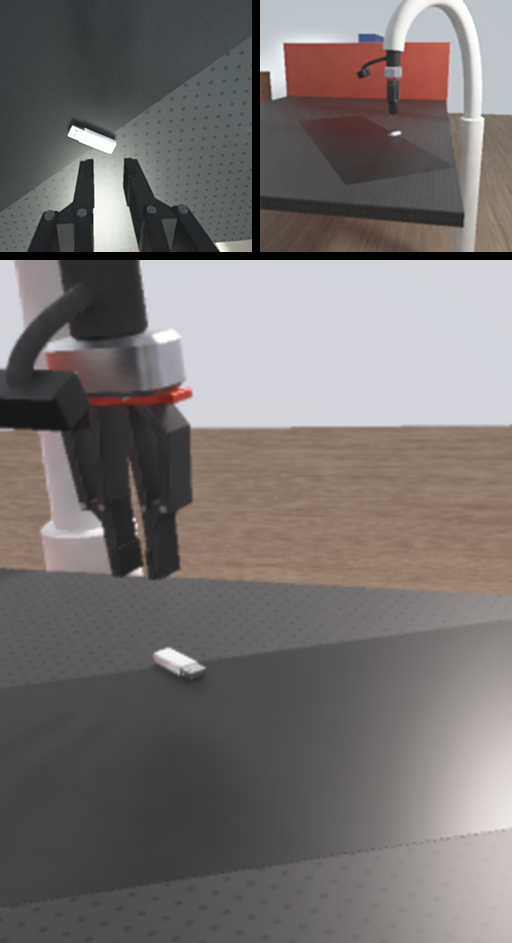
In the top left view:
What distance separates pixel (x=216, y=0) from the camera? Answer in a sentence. It's 173 mm away.
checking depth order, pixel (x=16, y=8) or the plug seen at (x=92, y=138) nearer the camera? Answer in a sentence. That's pixel (x=16, y=8).
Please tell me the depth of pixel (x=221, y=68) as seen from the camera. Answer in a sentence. The camera is 198 mm from pixel (x=221, y=68).
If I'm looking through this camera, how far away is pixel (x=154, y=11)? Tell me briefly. Somewhere near 169 mm.
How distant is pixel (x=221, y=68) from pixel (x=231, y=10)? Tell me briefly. ~47 mm
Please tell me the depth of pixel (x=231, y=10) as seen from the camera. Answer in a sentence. It's about 178 mm away.
